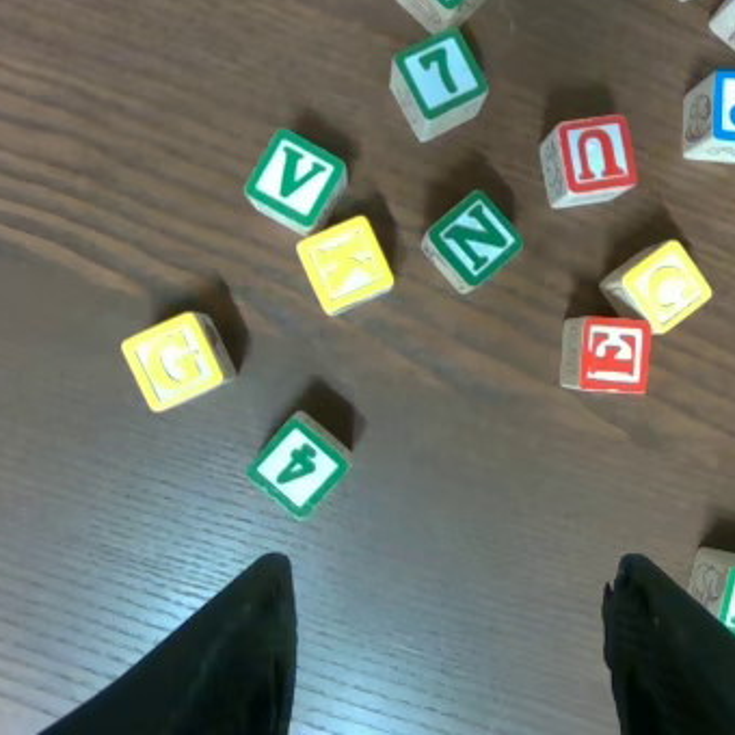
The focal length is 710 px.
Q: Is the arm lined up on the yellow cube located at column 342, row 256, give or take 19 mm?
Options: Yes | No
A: No
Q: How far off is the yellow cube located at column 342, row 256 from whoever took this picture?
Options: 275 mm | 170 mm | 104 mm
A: 275 mm
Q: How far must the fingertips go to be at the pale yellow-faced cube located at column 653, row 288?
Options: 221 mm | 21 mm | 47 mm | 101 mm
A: 221 mm
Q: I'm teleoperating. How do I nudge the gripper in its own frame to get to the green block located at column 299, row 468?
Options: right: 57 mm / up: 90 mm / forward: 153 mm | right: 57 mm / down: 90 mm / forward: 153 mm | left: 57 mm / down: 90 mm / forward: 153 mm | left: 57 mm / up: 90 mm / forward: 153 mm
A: left: 57 mm / down: 90 mm / forward: 153 mm
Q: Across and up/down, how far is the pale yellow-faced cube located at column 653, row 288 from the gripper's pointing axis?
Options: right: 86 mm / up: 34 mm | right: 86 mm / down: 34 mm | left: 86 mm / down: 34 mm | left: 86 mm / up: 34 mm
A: right: 86 mm / down: 34 mm
